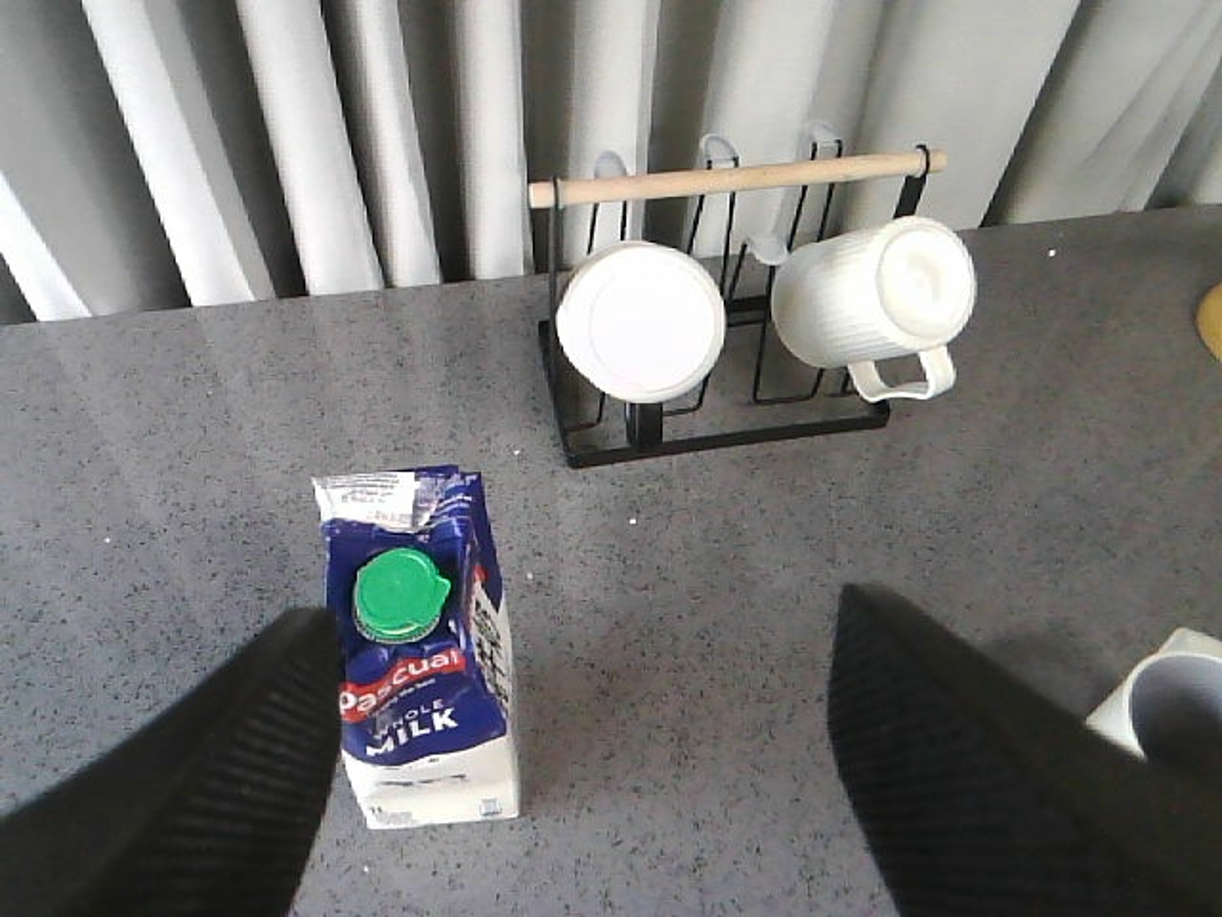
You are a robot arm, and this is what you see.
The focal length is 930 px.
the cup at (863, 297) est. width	4.8 inches
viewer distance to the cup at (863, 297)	20.7 inches
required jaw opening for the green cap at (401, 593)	1.3 inches
